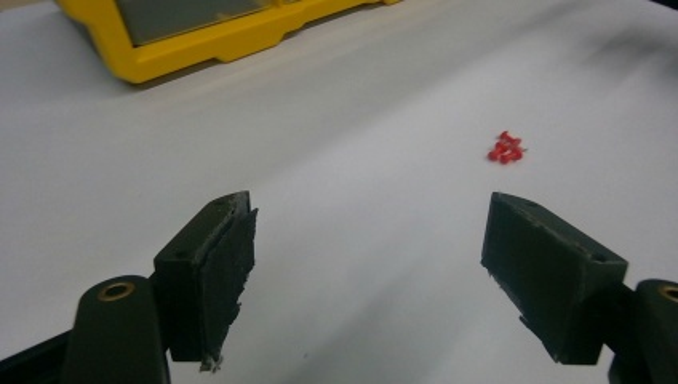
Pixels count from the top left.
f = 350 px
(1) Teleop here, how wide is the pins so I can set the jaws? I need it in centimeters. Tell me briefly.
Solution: The pins: about 1.9 cm.
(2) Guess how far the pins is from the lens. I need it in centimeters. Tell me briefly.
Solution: Somewhere near 24.3 cm.
